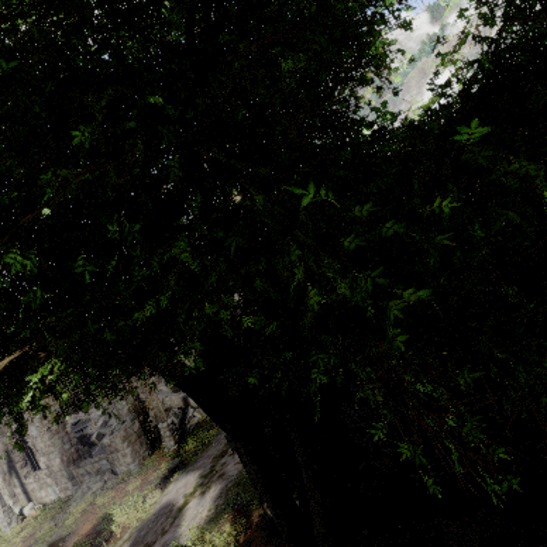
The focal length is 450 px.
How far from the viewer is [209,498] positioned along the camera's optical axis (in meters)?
14.3

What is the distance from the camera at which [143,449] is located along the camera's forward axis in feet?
69.5

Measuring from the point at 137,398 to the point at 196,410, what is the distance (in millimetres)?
5390

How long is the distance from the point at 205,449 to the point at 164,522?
4.36 metres

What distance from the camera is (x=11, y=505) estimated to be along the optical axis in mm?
24855

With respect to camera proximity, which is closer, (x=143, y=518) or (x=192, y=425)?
(x=143, y=518)

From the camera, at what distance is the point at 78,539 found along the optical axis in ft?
53.8

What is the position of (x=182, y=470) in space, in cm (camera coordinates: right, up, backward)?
(-362, -762, -1782)

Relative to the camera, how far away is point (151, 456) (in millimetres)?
21419

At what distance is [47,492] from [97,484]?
224 inches

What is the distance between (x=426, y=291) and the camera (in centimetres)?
157

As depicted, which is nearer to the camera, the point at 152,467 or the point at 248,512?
the point at 248,512

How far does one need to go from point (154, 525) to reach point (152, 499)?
202cm

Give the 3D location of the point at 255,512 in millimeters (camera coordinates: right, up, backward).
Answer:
(-539, -6393, -12505)

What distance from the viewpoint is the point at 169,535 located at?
13.3m

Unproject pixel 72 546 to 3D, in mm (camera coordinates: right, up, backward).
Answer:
(-7162, -9595, -16071)

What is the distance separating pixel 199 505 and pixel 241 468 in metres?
1.75

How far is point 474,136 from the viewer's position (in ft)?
7.09

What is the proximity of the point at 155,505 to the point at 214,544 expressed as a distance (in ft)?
15.7

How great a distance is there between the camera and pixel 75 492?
70.0ft

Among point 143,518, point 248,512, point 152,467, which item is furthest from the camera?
point 152,467

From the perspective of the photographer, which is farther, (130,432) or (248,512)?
(130,432)

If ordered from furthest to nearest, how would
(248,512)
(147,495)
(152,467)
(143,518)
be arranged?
1. (152,467)
2. (147,495)
3. (143,518)
4. (248,512)
